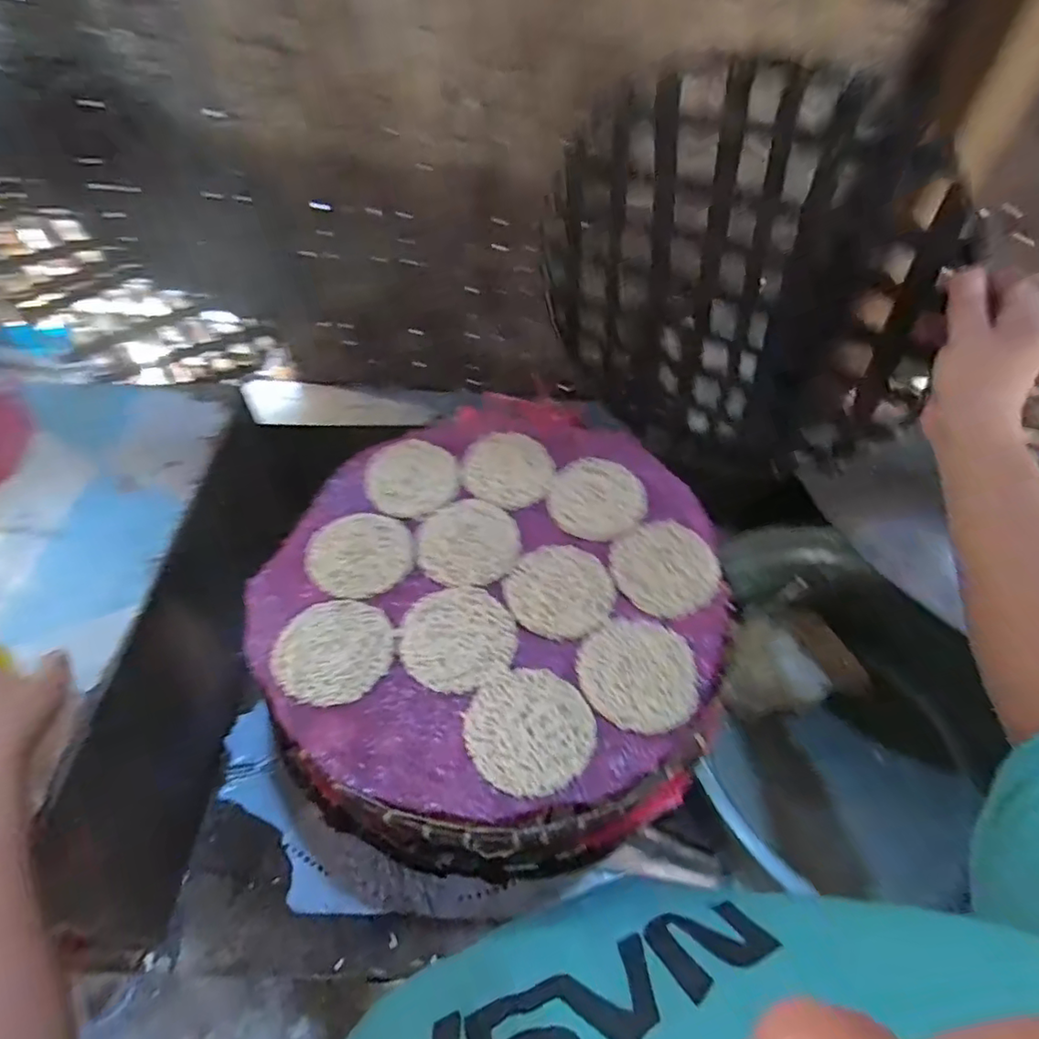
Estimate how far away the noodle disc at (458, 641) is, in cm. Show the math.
Edge pixels: (398, 642), (518, 642)
Real size ≈ 8.6 cm
Apparent size = 518 - 398 = 120 px
Focal length ≈ 590 px
Depth = focal length · real size / apparent size = 590 · 8.6 / 120 = 42.3 cm
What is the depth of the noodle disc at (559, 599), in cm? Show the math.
Edge pixels: (502, 592), (616, 592)
Real size ≈ 8.7 cm
Apparent size = 616 - 502 = 114 px
Depth = focal length · real size / apparent size = 590 · 8.7 / 114 = 45.0 cm
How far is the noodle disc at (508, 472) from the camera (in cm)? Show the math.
Edge pixels: (461, 472), (555, 472)
Real size ≈ 8.3 cm
Apparent size = 555 - 461 = 94 px
Depth = focal length · real size / apparent size = 590 · 8.3 / 94 = 52.1 cm
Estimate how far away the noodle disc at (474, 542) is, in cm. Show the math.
Edge pixels: (417, 542), (521, 543)
Real size ≈ 8.5 cm
Apparent size = √((521 - 417)² + (543 - 542)²) = 104 px
Depth = focal length · real size / apparent size = 590 · 8.5 / 104 = 48.2 cm
